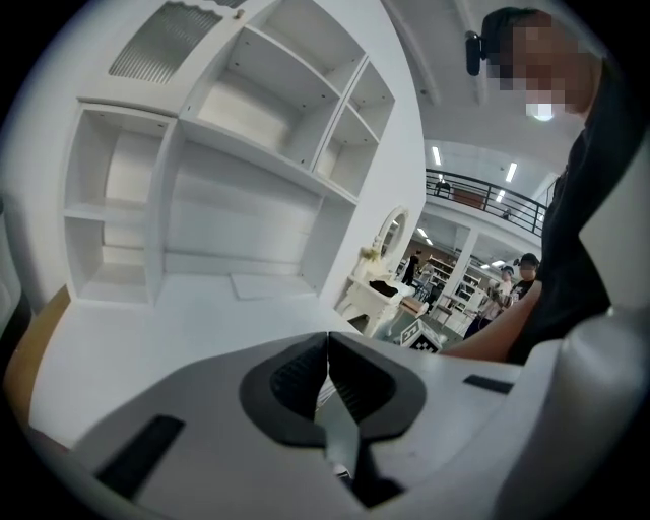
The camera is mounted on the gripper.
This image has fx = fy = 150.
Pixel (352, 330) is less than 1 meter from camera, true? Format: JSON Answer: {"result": true}
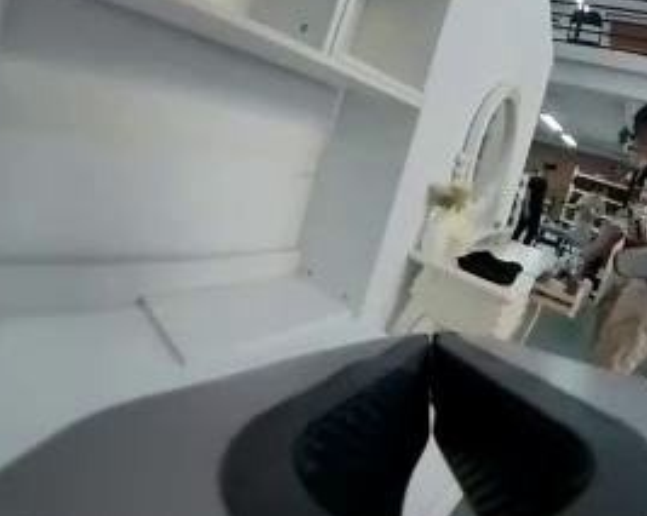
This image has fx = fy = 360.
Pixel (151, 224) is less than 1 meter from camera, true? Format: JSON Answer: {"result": true}
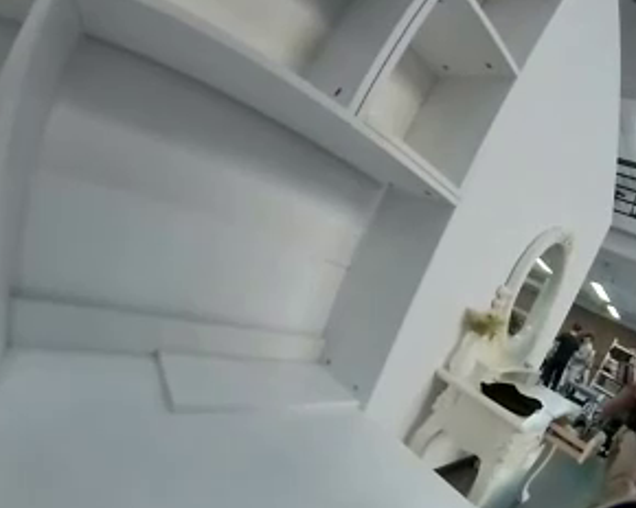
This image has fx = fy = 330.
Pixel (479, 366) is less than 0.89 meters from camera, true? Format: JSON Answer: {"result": false}
